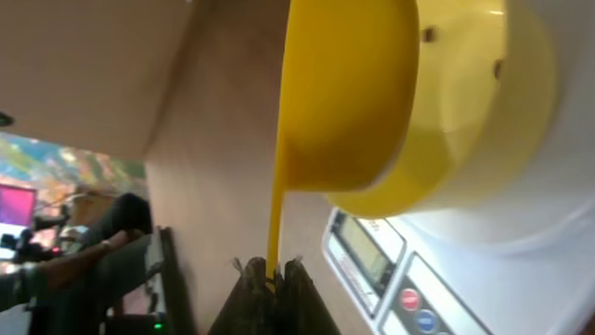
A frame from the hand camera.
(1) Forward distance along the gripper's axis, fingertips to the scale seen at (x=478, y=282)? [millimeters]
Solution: 73 mm
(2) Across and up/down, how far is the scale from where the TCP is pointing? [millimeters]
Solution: right by 86 mm, then down by 73 mm
